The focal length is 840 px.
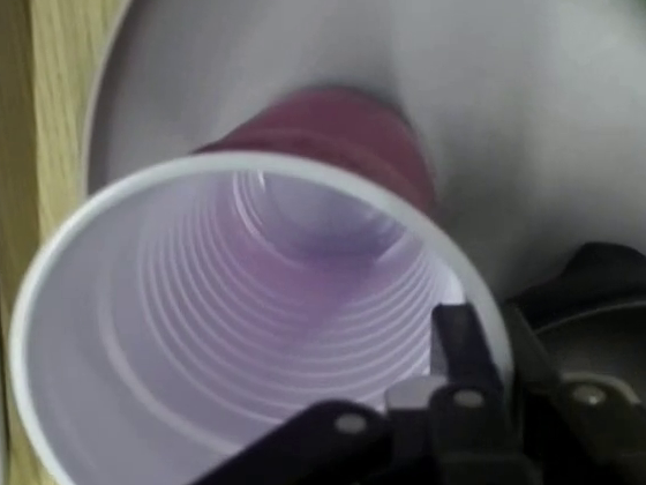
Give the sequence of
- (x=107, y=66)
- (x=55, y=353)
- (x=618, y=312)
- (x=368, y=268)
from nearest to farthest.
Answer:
(x=55, y=353) < (x=618, y=312) < (x=107, y=66) < (x=368, y=268)

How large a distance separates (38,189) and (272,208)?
7.6 cm

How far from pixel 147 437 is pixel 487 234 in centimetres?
12.7

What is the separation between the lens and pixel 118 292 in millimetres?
193

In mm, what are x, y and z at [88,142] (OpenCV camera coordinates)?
(-67, -28, 242)

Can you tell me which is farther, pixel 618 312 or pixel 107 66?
pixel 107 66

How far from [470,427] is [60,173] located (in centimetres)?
18.8

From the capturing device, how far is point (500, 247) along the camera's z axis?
0.266 meters

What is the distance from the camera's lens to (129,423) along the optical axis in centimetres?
18.8

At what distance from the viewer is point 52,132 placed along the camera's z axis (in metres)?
0.260

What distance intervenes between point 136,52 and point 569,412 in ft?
0.541

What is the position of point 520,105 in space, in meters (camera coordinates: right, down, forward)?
(0.058, -0.040, 0.248)

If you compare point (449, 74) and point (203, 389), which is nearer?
point (203, 389)

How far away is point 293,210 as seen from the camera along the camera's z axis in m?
0.258

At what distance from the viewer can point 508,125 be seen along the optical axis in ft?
0.823

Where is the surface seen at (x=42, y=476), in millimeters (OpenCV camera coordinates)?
(-105, 88, 313)

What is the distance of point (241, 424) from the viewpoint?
20.3cm

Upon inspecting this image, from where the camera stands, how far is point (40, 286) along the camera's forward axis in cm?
16.1

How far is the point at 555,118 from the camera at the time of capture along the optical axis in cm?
24.9

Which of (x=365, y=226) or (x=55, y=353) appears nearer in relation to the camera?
(x=55, y=353)

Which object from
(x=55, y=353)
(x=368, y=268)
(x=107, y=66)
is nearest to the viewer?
(x=55, y=353)
